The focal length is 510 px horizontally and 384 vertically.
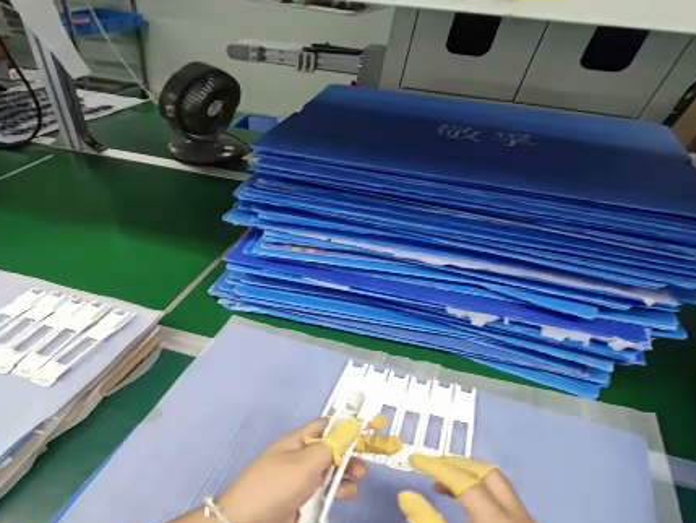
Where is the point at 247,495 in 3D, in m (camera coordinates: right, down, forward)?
(-0.064, 0.197, 0.299)

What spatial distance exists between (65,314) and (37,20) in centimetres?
37.3

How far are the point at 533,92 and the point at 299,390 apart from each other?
4.226 ft

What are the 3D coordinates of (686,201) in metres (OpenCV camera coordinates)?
(0.325, -0.073, 0.544)

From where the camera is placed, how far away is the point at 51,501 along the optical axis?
400mm

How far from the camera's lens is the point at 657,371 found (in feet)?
4.677

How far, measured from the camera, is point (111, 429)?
0.476m

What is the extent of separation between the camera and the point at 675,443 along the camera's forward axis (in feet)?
4.150

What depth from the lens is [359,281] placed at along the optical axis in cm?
61.6

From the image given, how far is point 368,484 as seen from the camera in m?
0.439

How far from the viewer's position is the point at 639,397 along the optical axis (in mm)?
1369

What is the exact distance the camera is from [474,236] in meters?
0.574

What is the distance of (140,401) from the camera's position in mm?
510

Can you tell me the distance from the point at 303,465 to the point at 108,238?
105.0 cm

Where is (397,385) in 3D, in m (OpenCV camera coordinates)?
(0.052, 0.186, 0.560)
